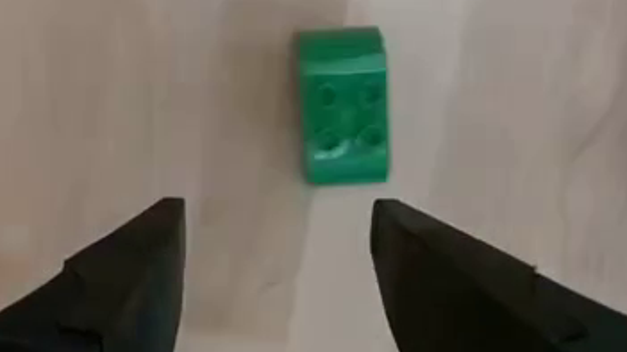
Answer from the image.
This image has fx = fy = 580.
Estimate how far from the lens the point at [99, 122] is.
23.0 centimetres

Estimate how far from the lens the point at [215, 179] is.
24.2 centimetres

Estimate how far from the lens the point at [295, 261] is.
25.6 centimetres

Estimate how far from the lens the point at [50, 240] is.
24.1 centimetres

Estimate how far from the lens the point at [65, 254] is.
24.4 centimetres

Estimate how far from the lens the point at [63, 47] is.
21.9 centimetres

